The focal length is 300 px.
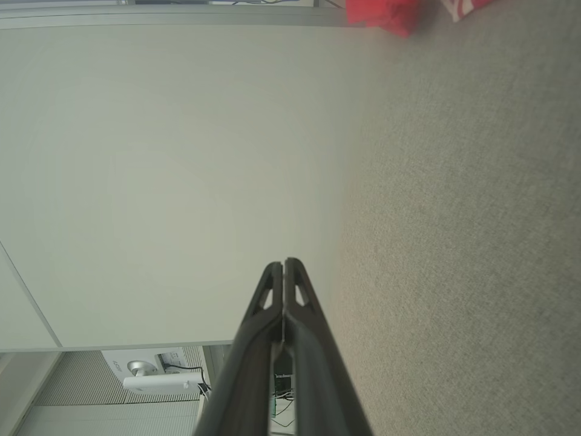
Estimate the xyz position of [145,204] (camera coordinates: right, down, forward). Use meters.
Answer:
(-0.382, -0.035, 0.780)

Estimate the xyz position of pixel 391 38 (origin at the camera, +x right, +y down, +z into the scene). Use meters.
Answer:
(0.096, -0.170, 0.297)

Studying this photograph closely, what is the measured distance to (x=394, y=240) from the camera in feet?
0.896

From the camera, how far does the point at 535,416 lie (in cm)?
13.6

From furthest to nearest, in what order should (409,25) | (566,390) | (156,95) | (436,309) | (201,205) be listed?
1. (201,205)
2. (156,95)
3. (409,25)
4. (436,309)
5. (566,390)

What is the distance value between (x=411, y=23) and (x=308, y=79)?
0.465 metres

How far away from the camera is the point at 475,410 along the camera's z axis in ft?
0.557

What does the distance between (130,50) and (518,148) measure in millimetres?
738

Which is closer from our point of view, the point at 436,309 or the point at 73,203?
the point at 436,309

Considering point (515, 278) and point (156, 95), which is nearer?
point (515, 278)

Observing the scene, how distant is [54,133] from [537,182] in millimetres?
868

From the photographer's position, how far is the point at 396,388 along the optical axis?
262 mm

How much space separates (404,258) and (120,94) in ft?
2.309

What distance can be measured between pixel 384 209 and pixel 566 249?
0.584ft

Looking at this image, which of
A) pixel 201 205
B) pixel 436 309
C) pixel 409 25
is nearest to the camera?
pixel 436 309

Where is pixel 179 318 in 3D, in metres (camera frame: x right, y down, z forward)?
(-0.371, 0.336, 0.959)

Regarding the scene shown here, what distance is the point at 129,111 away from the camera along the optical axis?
0.687 metres

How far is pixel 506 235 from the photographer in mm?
152

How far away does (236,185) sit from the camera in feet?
2.573

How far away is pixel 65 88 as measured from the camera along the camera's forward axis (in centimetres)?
64.5

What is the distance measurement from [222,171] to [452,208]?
0.645 meters

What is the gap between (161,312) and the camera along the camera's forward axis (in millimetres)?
942

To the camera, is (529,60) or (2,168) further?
(2,168)
